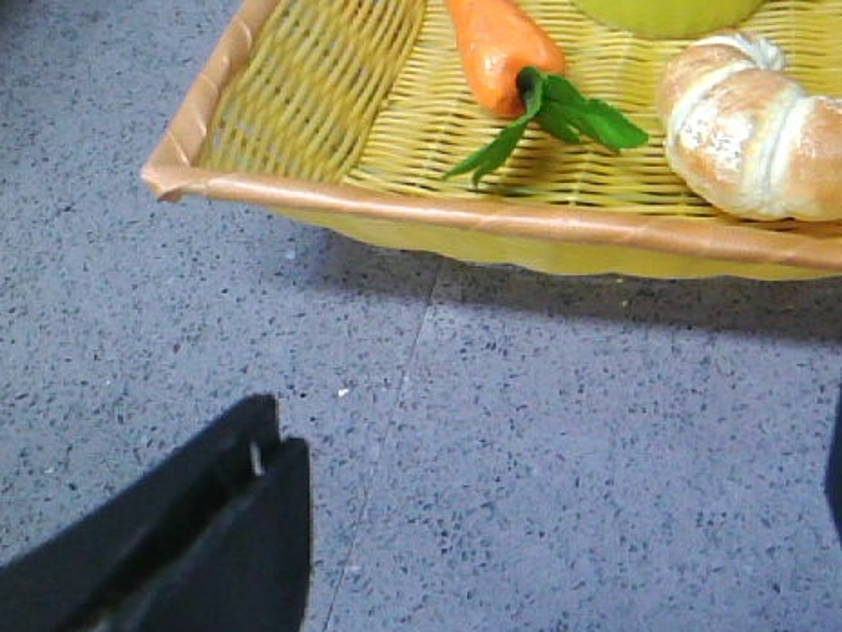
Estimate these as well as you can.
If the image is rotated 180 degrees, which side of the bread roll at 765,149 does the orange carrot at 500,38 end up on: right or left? right
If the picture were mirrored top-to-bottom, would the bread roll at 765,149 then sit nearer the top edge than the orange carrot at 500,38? yes
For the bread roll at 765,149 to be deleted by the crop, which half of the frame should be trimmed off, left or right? right
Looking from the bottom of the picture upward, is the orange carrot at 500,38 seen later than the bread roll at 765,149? yes
